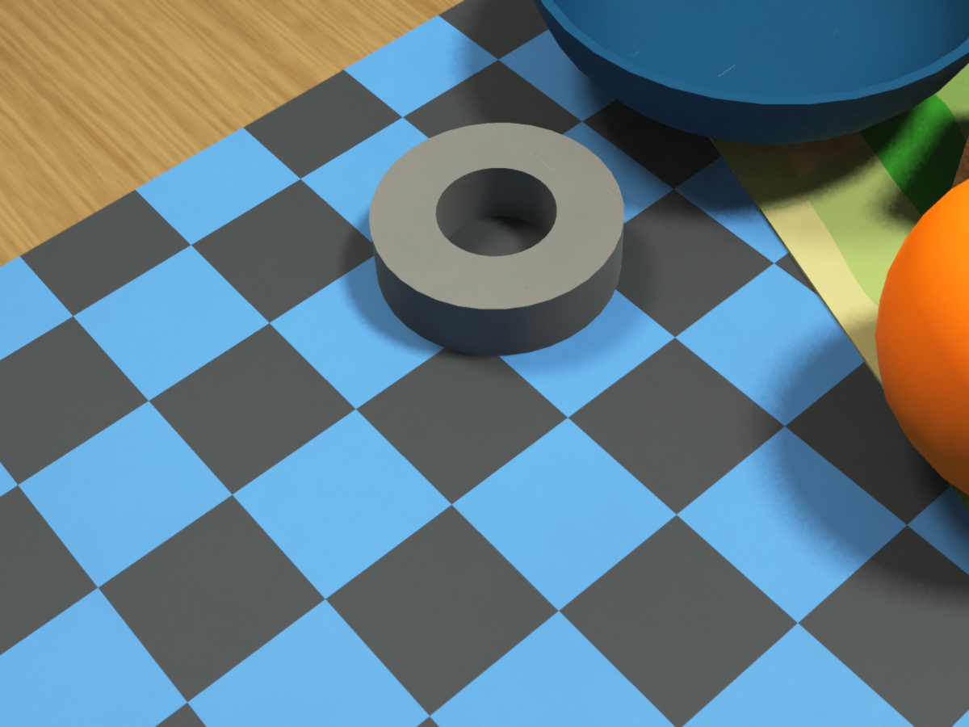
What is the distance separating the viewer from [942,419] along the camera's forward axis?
0.293 metres

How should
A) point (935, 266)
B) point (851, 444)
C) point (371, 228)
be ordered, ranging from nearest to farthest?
point (935, 266) < point (851, 444) < point (371, 228)

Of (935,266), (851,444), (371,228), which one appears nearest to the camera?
(935,266)

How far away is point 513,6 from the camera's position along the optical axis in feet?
1.470

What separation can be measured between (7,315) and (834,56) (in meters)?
0.251

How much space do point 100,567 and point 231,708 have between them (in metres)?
0.050

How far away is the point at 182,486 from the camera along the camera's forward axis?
342 mm

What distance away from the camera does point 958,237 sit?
0.292 meters

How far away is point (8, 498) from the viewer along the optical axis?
0.341 meters

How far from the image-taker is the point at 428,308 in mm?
355

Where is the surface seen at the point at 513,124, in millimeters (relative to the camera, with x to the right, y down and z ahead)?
(8, -66, 387)

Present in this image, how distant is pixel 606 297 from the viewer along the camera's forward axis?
369 millimetres

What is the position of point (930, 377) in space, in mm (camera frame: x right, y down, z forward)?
(93, 3, 292)

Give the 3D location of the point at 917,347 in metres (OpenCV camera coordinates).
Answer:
(0.091, -0.003, 0.295)

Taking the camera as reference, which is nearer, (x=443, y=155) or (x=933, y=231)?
(x=933, y=231)

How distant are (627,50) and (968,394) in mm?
182

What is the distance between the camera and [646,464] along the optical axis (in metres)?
0.340

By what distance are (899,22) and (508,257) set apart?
6.12 inches

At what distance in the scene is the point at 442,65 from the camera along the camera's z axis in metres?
0.432

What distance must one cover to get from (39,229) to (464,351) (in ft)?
4.609

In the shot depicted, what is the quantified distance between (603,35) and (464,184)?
79mm

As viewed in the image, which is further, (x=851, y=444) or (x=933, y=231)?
(x=851, y=444)

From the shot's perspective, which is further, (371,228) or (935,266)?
(371,228)
